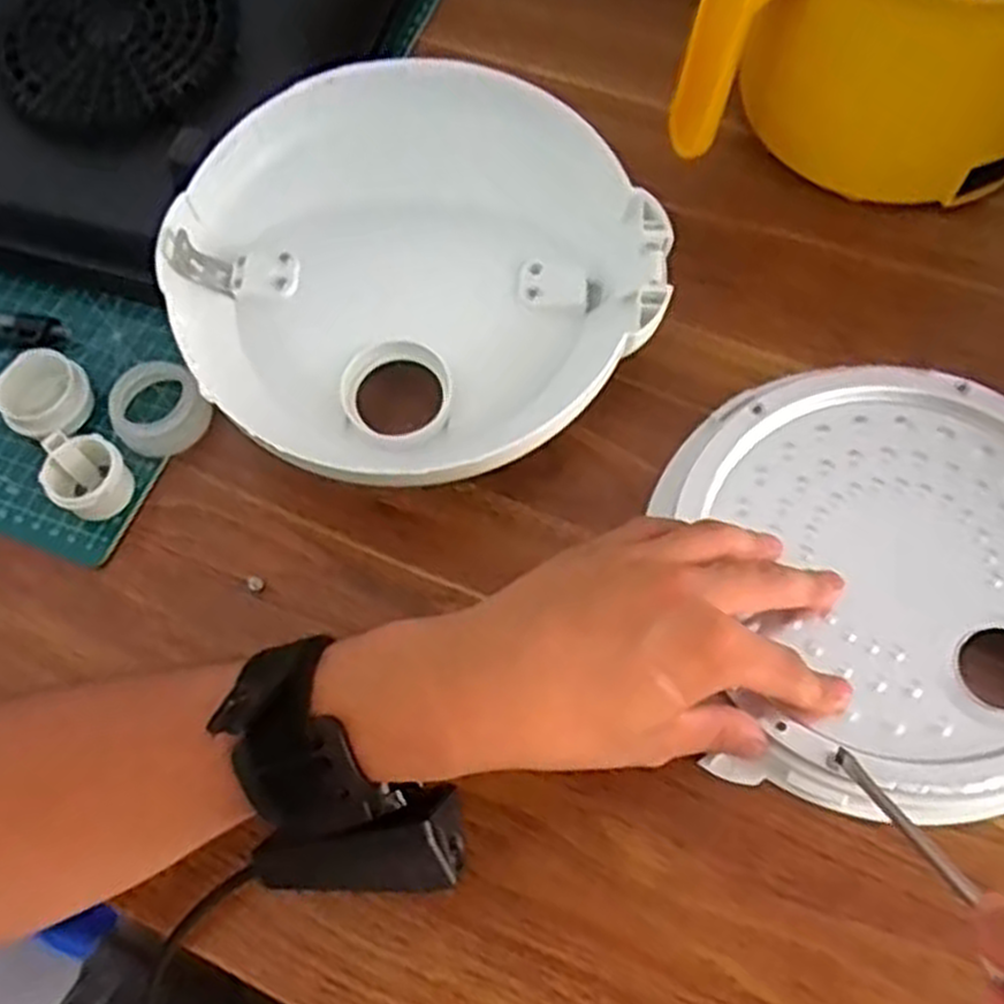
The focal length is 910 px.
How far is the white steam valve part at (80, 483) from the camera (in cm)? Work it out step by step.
Edges: (37, 479), (134, 479)
True size ≈ 4.4 cm
Size in the image = 134 - 37 = 97 px
Distance = focal length * true size / size in the image = 910 * 4.4 / 97 = 41.3 cm
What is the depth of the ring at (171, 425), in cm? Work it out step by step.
Edges: (107, 409), (213, 409)
True size ≈ 5.0 cm
Size in the image = 213 - 107 = 106 px
Distance = focal length * true size / size in the image = 910 * 5.0 / 106 = 42.9 cm
